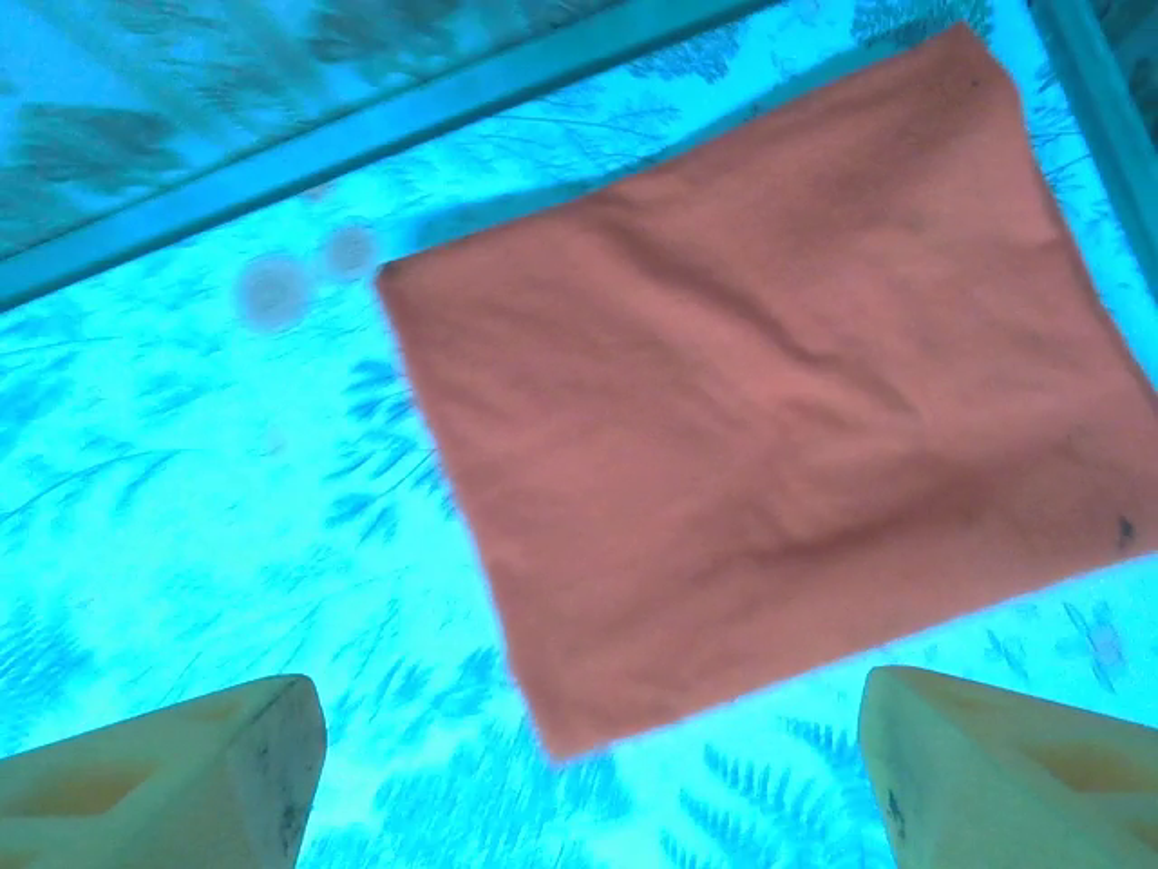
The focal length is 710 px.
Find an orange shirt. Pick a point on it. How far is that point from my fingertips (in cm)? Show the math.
Where the fingertips would meet: pixel (593, 703), depth ≈ 9.3 cm
Orange shirt: pixel (760, 364), depth ≈ 26.6 cm
Forward = object depth − fingertip depth = 26.6 − 9.3 = 17.3 cm
Right of the fingertips ≈ 6.5 cm
Down from the fingertips ≈ -6.2 cm
Straight-line distance = √(forward² + right² + down²) = √(17.3² + 6.5² + (-6.2)²) = 19.5 cm
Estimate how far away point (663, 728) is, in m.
0.28
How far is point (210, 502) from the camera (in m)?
0.32
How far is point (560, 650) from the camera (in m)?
0.27
